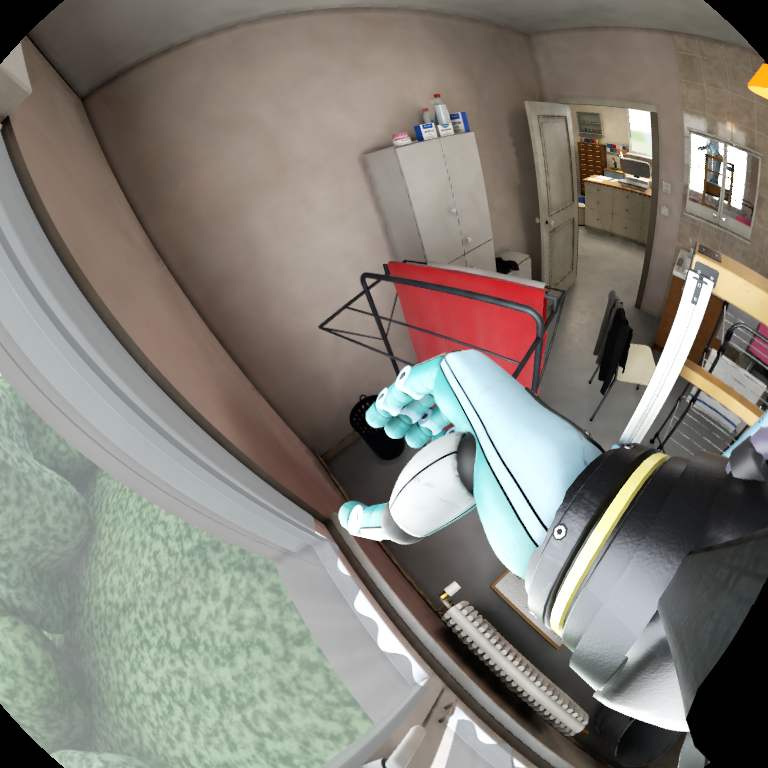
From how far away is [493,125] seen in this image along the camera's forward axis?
160.3 cm

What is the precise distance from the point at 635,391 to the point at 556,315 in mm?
1154

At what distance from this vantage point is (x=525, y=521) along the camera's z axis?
0.210 feet

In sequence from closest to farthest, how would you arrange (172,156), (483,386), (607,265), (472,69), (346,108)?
(483,386), (172,156), (346,108), (472,69), (607,265)

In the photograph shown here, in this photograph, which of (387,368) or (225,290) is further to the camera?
(387,368)

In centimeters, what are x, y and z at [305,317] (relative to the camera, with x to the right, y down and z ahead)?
(-44.9, -38.1, 165.7)

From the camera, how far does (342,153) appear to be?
1260 mm

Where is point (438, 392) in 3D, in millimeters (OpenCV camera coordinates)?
(23, 4, 128)

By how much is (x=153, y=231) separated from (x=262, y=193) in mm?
553

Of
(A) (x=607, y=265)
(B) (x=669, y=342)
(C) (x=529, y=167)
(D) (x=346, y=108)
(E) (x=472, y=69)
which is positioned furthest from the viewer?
(A) (x=607, y=265)

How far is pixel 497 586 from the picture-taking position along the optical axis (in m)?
1.246

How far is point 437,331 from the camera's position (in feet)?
4.006

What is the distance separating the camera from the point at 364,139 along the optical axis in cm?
127.0

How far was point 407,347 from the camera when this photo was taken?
224.9 centimetres

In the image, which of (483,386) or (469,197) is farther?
(469,197)

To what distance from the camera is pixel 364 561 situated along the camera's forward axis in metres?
0.916

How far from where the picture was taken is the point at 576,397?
2013mm

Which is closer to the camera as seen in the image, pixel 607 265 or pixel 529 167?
pixel 529 167

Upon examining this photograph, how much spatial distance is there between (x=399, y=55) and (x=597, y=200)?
4036mm

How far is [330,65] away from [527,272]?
2.132 metres

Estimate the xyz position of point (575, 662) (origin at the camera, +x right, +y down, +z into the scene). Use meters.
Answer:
(0.041, 0.060, 0.035)

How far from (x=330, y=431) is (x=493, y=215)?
215.9 cm

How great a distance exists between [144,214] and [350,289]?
1.226m
